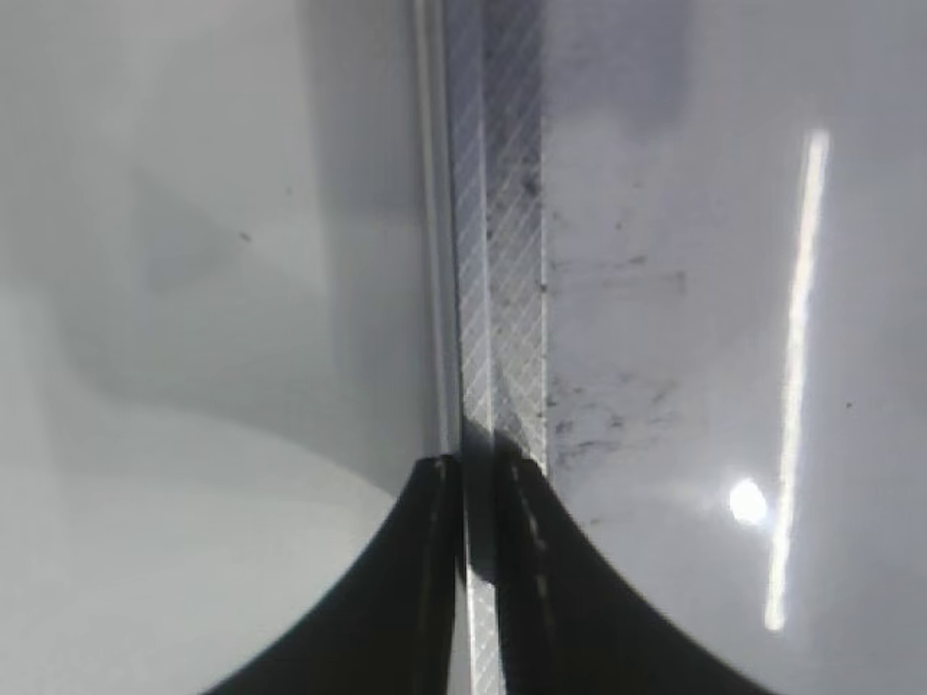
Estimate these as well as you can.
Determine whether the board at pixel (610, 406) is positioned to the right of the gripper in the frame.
Yes.

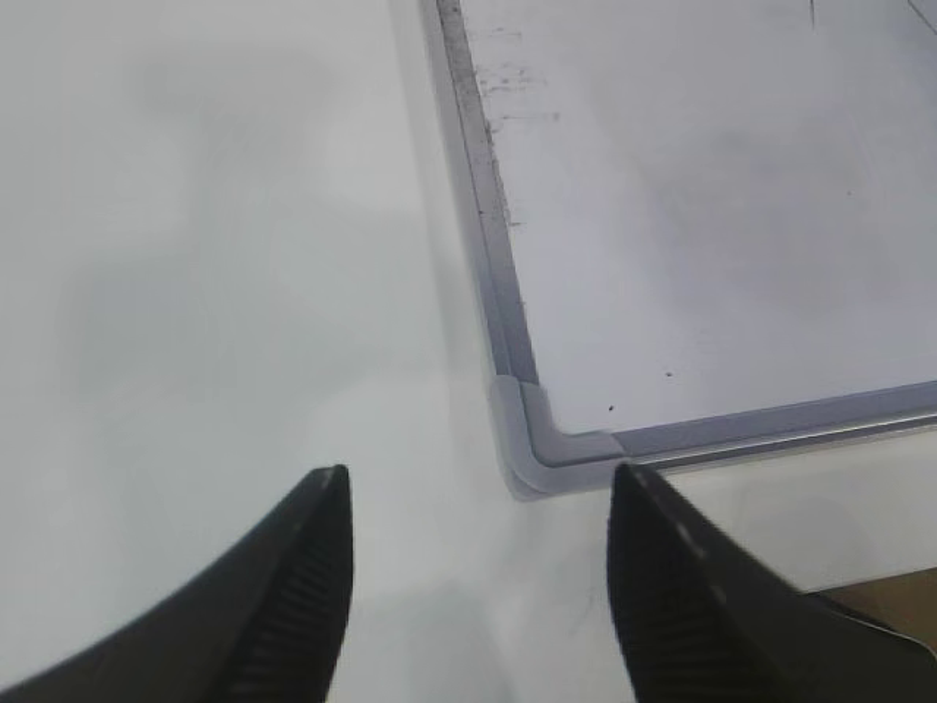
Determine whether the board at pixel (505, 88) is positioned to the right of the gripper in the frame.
Yes.

